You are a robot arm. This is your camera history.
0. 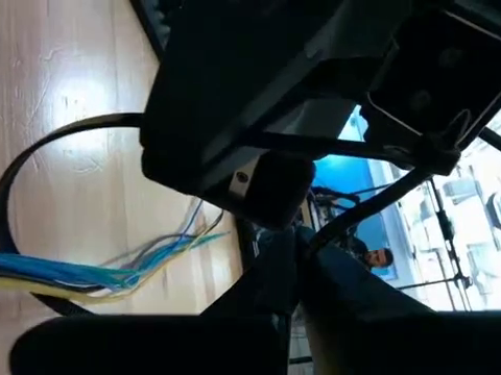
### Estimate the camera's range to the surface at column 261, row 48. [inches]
2.5

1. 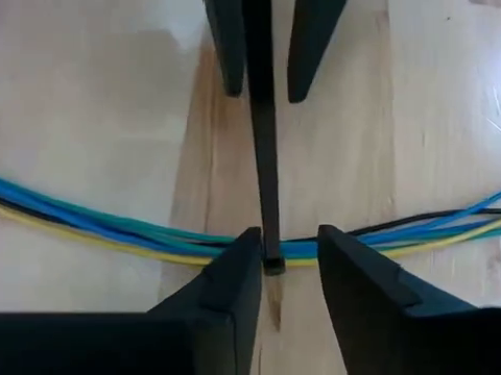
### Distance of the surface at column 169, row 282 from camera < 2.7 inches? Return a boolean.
false

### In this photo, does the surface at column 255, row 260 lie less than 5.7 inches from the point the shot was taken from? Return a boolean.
true

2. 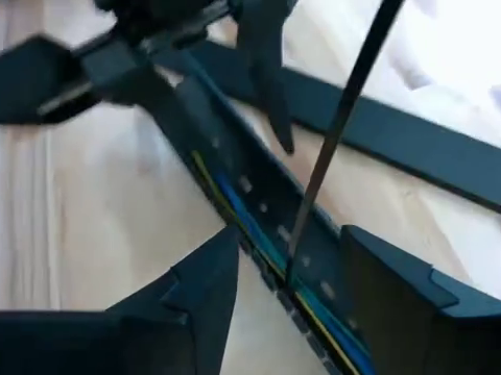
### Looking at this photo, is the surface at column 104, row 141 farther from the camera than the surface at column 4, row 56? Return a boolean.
true

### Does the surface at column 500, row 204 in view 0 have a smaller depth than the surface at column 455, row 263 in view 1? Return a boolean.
false

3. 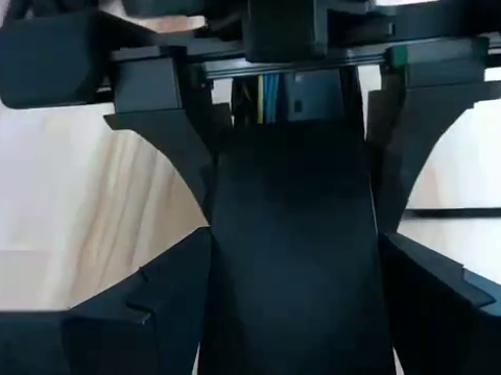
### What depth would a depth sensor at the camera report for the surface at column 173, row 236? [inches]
6.5

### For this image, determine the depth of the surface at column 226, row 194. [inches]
4.0

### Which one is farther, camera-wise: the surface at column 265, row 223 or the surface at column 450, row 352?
surface at column 265, row 223

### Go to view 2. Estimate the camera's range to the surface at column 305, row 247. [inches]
9.3

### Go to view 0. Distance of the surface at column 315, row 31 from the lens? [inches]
2.8

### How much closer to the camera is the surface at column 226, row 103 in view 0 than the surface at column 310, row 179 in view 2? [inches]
7.2

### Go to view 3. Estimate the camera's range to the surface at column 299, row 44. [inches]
3.0

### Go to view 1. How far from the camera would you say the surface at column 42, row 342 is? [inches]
1.4

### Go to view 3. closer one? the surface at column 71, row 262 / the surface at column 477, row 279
surface at column 477, row 279

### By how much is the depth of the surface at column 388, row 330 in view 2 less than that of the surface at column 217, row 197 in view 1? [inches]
2.6

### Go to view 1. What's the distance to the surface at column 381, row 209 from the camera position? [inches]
5.5

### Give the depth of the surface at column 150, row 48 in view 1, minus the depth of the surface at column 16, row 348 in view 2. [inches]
4.8

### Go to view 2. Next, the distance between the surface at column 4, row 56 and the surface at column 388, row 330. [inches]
7.3

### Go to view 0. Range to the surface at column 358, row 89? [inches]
4.6

